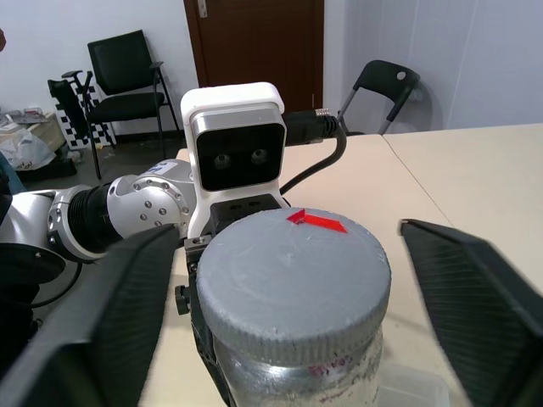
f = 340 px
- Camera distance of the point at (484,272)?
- Depth: 68 millimeters.
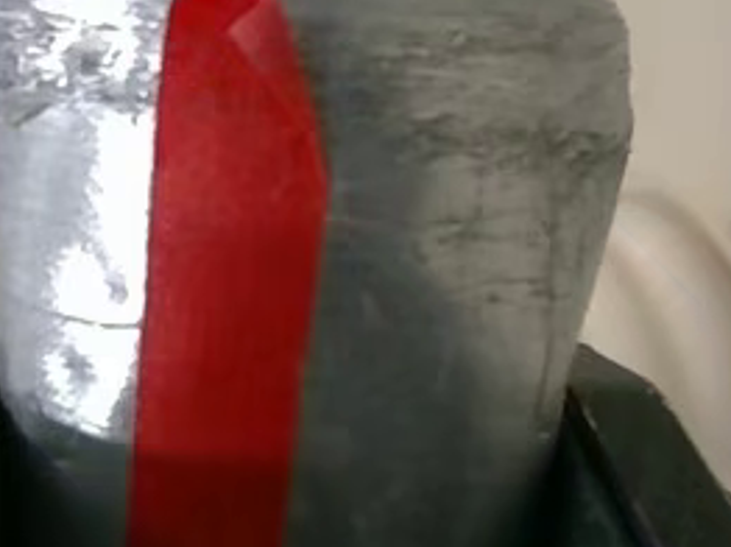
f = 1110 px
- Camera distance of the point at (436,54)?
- Depth: 63 millimeters.
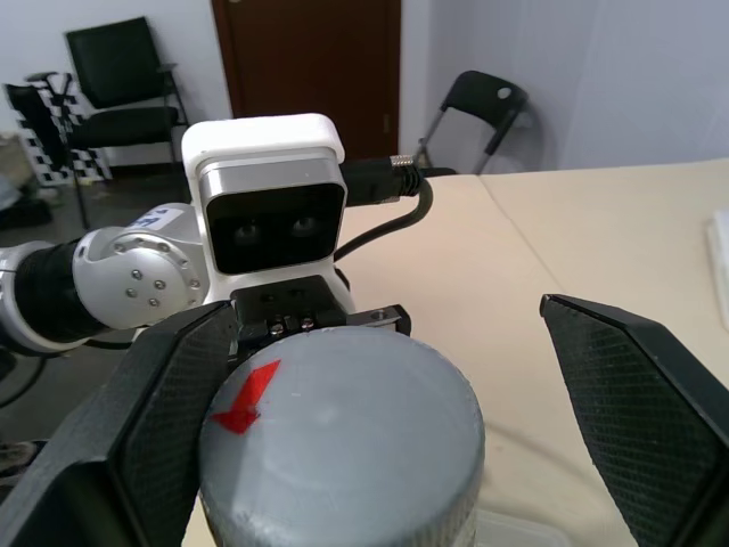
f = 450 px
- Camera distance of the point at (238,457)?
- Depth: 72 millimeters.
